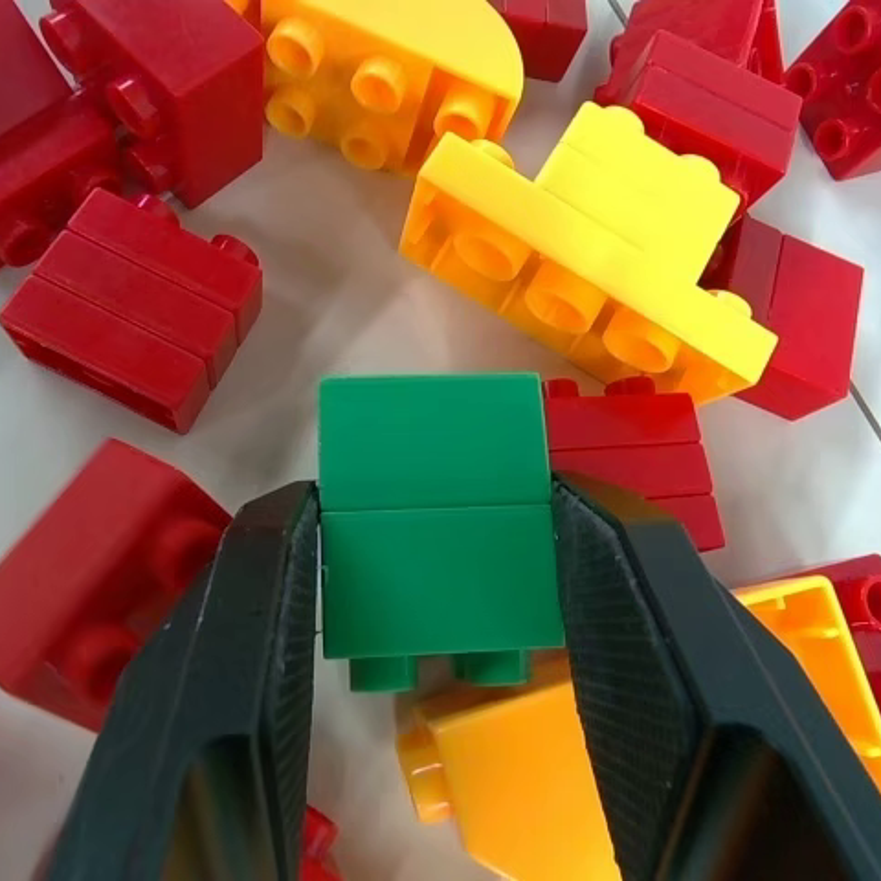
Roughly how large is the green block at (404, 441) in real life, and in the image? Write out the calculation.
True size ≈ 3.0 cm
Opposite edges: (320, 445), (544, 437)
Apparent size = √((544 - 320)² + (445 - 437)²) = 224 px
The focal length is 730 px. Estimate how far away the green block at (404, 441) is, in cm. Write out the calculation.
Distance = focal length · true size / apparent size = 730 · 3.0 / 224 = 9.8 cm
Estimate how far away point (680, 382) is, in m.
0.122
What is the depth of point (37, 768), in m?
0.099
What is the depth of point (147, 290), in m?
0.108
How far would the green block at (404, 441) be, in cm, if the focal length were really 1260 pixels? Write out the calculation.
Distance = focal length · true size / apparent size = 1260 · 3.0 / 224 = 16.9 cm
